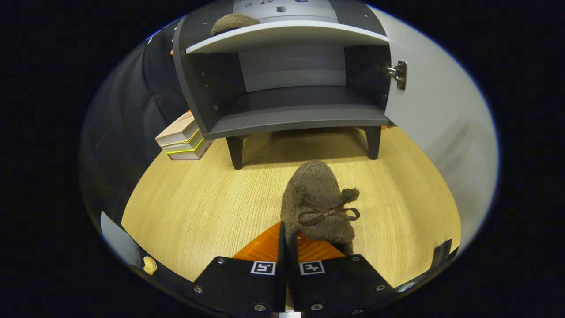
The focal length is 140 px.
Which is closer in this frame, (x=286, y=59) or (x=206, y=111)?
(x=206, y=111)

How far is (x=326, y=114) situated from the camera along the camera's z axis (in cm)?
20.9

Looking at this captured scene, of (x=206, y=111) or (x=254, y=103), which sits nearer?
(x=206, y=111)

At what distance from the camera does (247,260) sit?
69 millimetres

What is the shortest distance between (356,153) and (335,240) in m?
0.251

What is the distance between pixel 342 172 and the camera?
0.881ft

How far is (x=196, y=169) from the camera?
0.329m

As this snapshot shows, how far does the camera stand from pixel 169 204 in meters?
0.251

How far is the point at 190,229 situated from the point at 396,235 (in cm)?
36.5

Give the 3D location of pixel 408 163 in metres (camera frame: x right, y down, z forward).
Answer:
(0.295, -0.003, 0.255)

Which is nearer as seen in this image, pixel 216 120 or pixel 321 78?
pixel 216 120

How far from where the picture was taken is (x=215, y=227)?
210 mm

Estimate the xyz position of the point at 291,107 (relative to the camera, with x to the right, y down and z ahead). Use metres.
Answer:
(0.011, -0.120, 0.243)

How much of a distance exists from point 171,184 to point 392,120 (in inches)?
20.42

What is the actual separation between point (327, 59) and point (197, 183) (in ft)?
1.663

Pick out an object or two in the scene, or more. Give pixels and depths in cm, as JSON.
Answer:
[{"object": "desk", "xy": [198, 203], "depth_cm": 25.0}]

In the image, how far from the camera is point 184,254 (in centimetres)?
16.4

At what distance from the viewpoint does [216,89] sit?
8.78 inches
